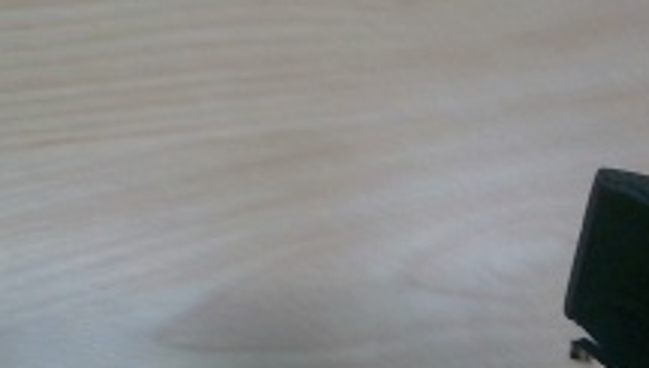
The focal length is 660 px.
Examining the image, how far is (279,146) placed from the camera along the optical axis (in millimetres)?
169

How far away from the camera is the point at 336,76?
0.622 ft

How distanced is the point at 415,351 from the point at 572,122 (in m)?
0.090

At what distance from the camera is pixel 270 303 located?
0.141 meters

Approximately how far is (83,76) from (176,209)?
0.051 metres

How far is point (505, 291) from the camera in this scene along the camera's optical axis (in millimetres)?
156

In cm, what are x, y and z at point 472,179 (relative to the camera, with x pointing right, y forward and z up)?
(3.6, 17.5, 0.1)

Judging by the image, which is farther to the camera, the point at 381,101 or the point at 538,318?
the point at 381,101

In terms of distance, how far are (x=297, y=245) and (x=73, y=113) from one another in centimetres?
6.7

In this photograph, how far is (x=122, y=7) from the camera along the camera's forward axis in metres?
0.190

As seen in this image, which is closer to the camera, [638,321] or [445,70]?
[638,321]

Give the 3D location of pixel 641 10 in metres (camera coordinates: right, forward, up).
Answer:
(0.103, 0.238, 0.058)

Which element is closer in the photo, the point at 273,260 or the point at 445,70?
the point at 273,260

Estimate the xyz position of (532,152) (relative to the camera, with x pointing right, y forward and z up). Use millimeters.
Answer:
(53, 186, 8)

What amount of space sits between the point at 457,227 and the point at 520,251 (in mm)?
15

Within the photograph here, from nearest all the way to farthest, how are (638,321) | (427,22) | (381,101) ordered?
(638,321), (381,101), (427,22)

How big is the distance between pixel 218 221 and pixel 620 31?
0.499ft

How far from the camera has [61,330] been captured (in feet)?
0.413

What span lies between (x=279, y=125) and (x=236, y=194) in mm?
26

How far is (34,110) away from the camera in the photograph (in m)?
0.159

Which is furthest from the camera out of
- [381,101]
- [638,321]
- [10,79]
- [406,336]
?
[381,101]

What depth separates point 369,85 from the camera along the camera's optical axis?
19.0 cm

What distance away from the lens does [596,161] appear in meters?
0.189
